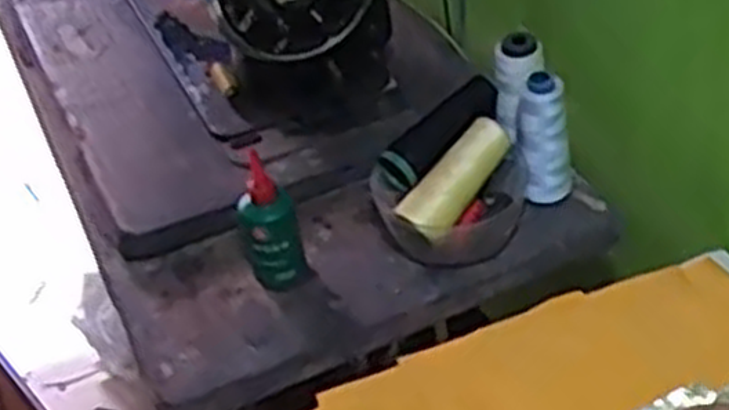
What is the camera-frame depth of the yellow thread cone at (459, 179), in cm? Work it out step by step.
Edges: (505, 130), (415, 229)
Real size across the view ~ 10.5 cm
Apparent size = sqrt((505 - 415)**2 + (229 - 130)**2) = 134 px
Focal length ~ 1070 px
Depth = focal length * real size / apparent size = 1070 * 10.5 / 134 = 83.8 cm
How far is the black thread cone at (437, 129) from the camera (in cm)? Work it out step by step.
Edges: (383, 181), (494, 86)
Real size across the view ~ 11.7 cm
Apparent size = sqrt((494 - 383)**2 + (181 - 86)**2) = 146 px
Depth = focal length * real size / apparent size = 1070 * 11.7 / 146 = 85.7 cm
